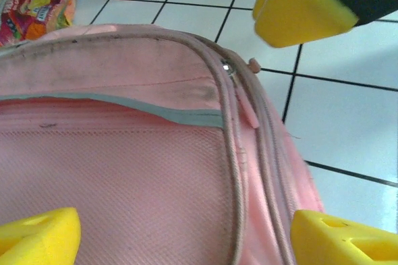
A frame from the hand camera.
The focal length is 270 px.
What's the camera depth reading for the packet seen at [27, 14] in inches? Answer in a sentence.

The distance from the camera to the packet seen at [27, 14] is 15.3 inches.

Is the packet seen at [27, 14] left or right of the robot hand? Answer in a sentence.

Compared with the jaws, the packet seen at [27, 14] is off to the left.

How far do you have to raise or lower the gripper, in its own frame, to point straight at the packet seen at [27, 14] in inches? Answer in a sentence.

In the end effector frame, the vertical misalignment between the approach axis and the packet seen at [27, 14] is 1.9 inches up.

